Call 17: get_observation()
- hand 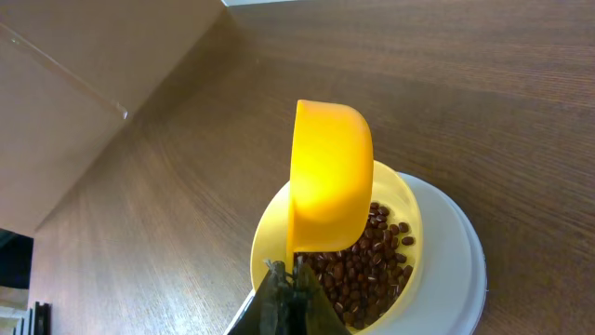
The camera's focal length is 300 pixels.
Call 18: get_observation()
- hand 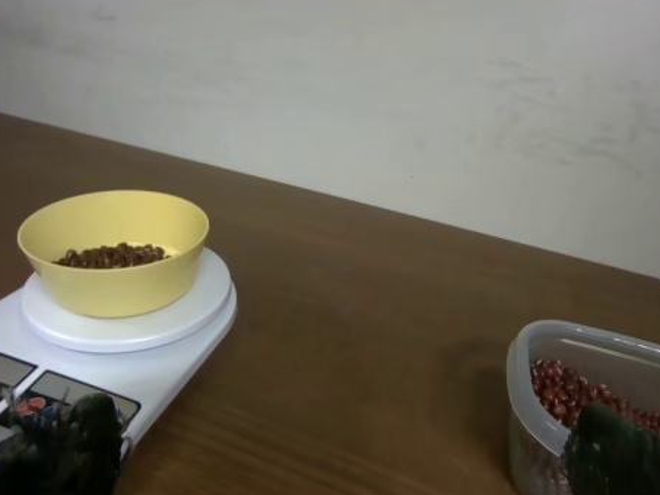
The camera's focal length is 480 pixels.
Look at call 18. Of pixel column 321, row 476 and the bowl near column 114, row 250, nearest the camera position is pixel column 321, row 476.
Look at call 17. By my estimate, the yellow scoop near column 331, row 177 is 10.3 cm from the camera.
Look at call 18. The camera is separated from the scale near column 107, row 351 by 30.4 cm.
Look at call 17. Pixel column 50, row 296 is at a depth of 54.1 cm.
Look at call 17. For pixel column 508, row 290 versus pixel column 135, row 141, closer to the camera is pixel column 508, row 290.
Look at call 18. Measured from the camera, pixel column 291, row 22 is 57.1 cm away.
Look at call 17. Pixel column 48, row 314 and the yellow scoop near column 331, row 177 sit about 63.9 cm from each other.
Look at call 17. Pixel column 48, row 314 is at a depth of 50.7 cm.
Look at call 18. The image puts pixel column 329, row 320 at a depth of 41.1 cm.
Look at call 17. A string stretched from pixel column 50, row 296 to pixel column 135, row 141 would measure 34.4 cm.
